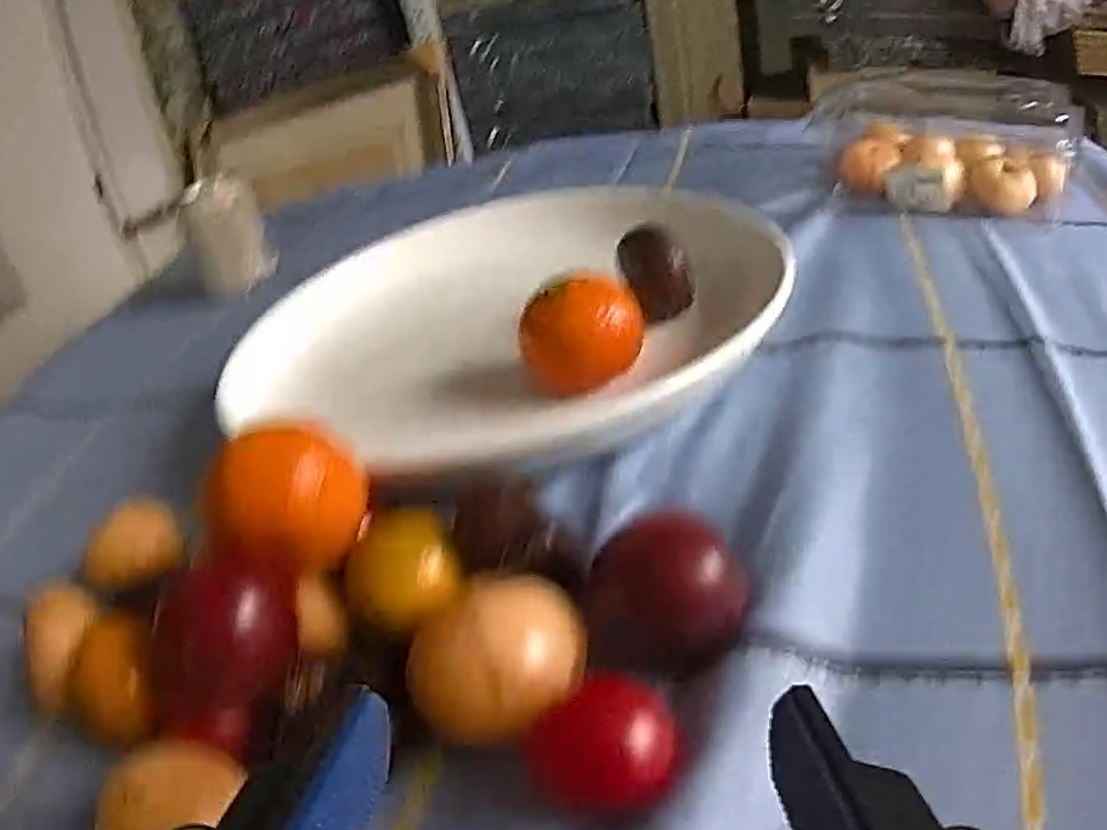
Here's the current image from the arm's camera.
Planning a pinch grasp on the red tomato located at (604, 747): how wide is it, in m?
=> 0.032 m
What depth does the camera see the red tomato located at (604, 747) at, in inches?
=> 6.0 in
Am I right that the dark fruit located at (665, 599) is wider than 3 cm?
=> Yes
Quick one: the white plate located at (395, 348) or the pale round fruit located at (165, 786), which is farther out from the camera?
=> The white plate
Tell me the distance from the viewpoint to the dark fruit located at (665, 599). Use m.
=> 0.177 m
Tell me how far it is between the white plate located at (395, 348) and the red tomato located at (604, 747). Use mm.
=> 265 mm
